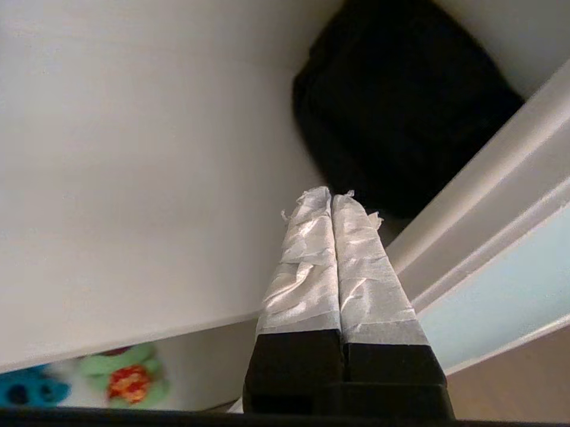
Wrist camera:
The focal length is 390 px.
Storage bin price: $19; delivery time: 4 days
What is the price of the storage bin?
$19
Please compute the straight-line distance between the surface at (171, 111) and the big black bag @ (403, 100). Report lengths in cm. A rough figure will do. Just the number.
35
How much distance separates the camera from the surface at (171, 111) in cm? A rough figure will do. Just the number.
61
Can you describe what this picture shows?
A gripper with its fingers wrapped in pale tape reaches over a white surface towards a dark black item that looks like a bag or fabric, with some colourful soft-looking things at the lower left.
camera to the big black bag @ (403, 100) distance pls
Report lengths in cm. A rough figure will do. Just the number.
56
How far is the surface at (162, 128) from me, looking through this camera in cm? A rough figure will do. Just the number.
57
